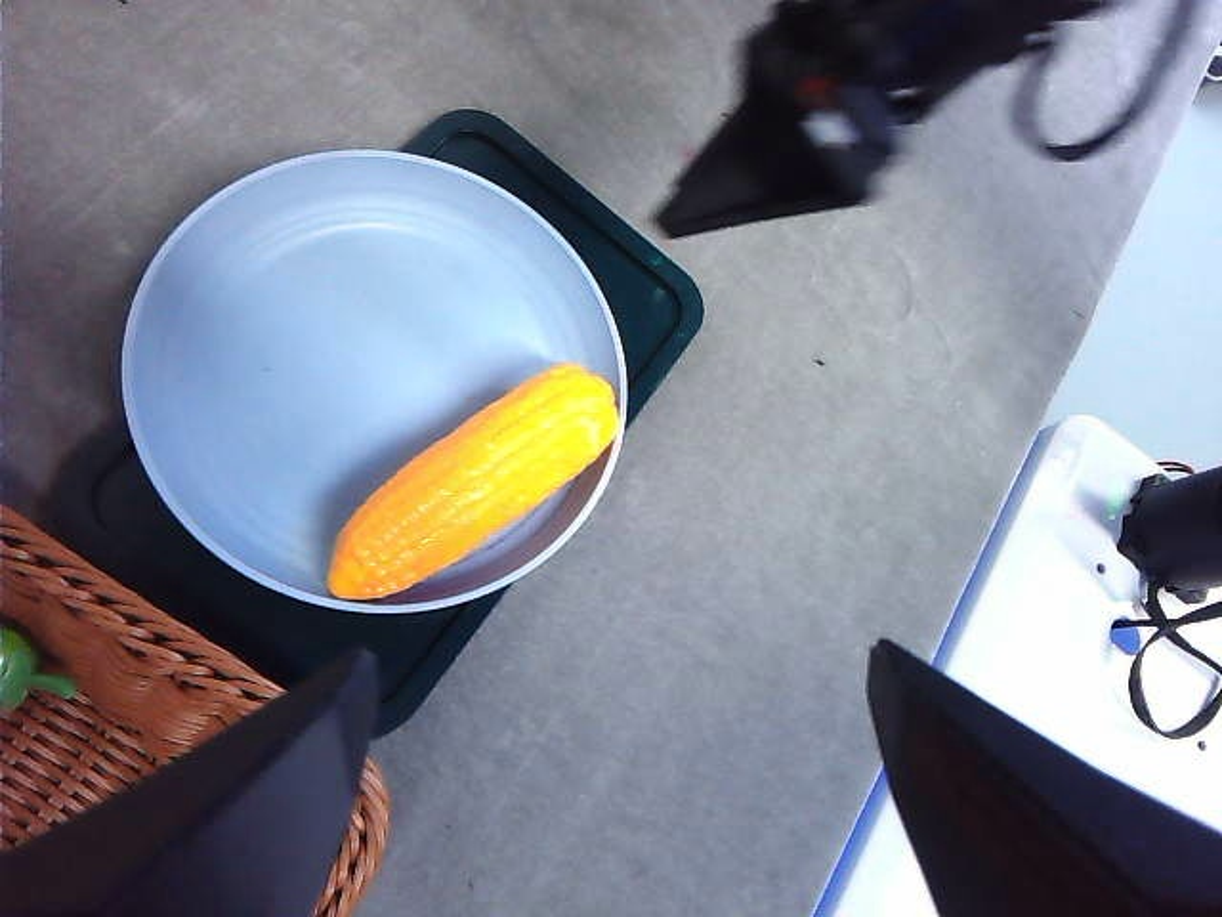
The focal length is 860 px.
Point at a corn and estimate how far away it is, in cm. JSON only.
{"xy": [476, 480], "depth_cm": 34.7}
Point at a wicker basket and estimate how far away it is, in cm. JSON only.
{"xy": [94, 669], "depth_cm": 29.9}
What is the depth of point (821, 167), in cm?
29.5
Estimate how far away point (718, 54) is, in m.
0.504
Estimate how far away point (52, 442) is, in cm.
34.8
